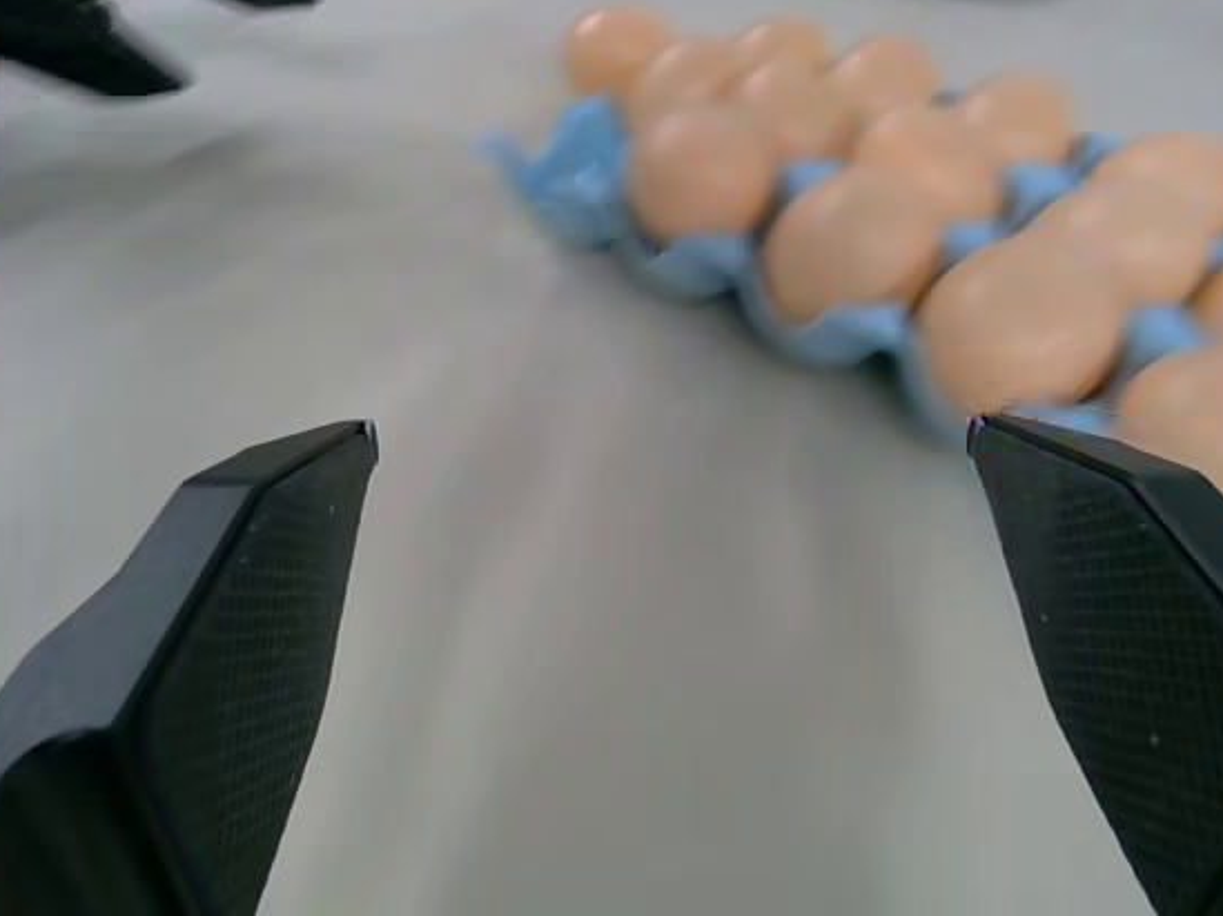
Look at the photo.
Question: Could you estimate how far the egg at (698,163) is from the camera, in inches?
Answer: Roughly 9.3in.

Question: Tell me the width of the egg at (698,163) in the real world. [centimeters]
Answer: Roughly 4.0cm.

